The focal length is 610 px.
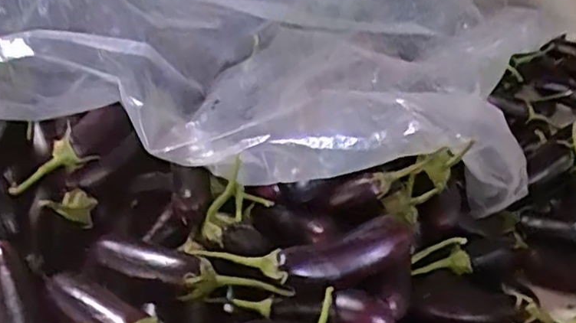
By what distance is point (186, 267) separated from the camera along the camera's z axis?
772 mm

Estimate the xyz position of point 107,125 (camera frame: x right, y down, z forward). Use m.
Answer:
(-0.273, -0.055, 0.919)

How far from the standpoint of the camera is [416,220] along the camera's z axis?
91.5 centimetres

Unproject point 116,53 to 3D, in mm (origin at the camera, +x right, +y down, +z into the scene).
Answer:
(-247, -156, 879)

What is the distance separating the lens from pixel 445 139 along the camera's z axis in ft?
2.85

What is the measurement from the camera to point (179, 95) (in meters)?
0.89

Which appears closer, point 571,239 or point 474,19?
point 571,239

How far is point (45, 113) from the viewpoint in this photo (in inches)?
33.86

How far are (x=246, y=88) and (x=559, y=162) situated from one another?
583 millimetres

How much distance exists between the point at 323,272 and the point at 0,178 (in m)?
0.45

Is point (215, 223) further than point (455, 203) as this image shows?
No

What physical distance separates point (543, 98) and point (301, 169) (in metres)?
0.80

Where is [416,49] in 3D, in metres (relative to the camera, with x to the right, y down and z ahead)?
(0.271, -0.238, 1.306)

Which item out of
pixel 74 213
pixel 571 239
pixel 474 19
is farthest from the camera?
pixel 474 19

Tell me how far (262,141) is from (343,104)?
0.12 metres

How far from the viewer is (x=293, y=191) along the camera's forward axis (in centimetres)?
90.2

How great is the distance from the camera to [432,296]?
91.2 centimetres

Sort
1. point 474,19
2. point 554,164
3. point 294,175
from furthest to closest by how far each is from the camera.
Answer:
point 474,19 > point 554,164 > point 294,175

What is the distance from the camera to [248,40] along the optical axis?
3.660ft

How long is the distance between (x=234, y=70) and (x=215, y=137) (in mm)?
224

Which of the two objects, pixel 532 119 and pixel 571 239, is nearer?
pixel 571 239

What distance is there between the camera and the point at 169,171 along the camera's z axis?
3.044 ft

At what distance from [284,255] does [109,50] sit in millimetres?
381
